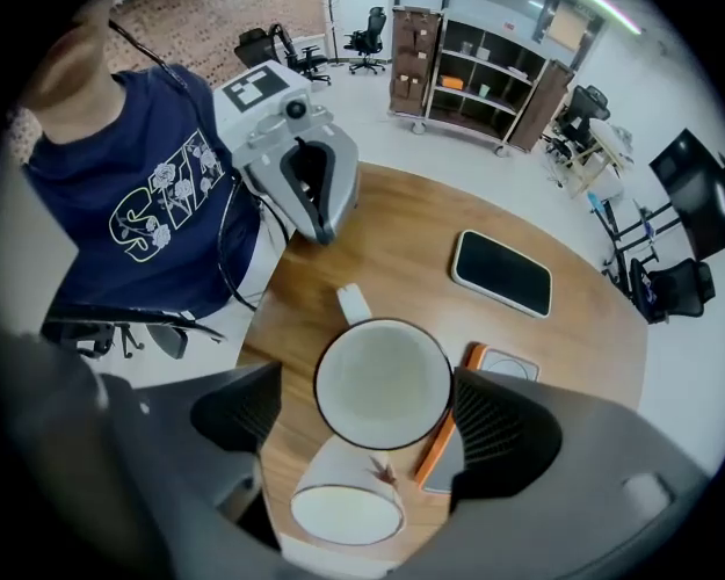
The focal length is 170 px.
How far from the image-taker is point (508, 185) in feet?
3.527

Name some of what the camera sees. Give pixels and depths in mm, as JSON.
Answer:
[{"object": "white mug", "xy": [384, 368], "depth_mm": 77}]

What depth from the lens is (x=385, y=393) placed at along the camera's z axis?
76 mm

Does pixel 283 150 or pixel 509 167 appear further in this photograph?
pixel 509 167

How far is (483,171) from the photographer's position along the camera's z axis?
1.104 m

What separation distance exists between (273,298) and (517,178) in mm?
2052

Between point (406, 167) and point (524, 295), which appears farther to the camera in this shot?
point (406, 167)

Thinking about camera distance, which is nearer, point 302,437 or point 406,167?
point 302,437

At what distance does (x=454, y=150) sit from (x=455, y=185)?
448 millimetres

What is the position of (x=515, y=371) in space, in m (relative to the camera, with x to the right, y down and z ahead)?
(0.169, 0.093, 0.146)

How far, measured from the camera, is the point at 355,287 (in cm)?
19.1

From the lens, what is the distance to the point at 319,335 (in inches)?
7.24

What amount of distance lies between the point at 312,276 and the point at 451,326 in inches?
6.59

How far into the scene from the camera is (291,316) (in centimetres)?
19.0

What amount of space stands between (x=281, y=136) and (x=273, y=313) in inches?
7.27

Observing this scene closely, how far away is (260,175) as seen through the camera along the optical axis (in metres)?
0.115

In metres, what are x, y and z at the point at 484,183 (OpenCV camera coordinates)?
(0.975, -0.847, 1.082)

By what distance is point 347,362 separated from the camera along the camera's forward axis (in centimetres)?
7.8
